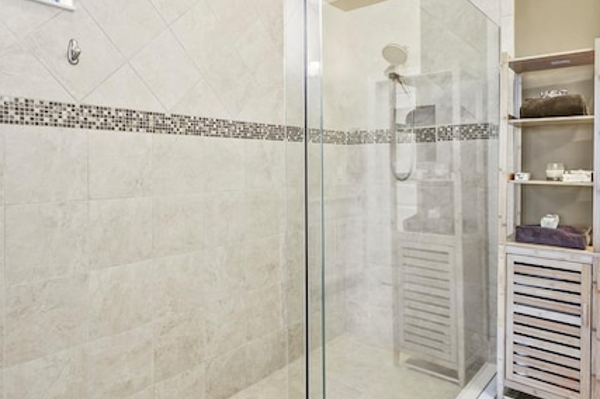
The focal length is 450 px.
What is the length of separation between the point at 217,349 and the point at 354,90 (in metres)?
1.44

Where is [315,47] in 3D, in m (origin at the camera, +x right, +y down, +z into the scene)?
(0.04, -0.36, 1.04)

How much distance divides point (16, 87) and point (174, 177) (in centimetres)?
67

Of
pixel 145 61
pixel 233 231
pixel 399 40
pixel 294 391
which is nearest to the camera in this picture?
pixel 294 391

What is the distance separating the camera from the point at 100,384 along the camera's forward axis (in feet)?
5.46

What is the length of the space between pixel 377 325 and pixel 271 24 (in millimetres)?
1628

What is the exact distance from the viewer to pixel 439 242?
177 cm

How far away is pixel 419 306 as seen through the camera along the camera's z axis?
64.1 inches

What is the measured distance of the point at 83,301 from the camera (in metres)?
1.59

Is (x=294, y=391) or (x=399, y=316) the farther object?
(x=399, y=316)

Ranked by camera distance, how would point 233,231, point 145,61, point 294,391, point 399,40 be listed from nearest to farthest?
point 294,391, point 399,40, point 145,61, point 233,231

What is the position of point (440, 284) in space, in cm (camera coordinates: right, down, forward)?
(53, 32, 177)

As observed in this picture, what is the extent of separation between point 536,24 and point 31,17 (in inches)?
89.1

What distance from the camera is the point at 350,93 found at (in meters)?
1.18

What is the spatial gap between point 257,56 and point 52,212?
1.23 metres

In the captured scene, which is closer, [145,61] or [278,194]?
[145,61]

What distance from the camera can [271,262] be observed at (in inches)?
93.6

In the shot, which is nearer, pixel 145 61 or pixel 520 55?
pixel 145 61

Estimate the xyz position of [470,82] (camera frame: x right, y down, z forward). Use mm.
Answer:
(753, -523, 1995)

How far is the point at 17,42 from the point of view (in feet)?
4.43

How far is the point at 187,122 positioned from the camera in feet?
6.22

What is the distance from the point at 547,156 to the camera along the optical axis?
2.29 meters

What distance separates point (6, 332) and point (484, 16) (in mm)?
2390
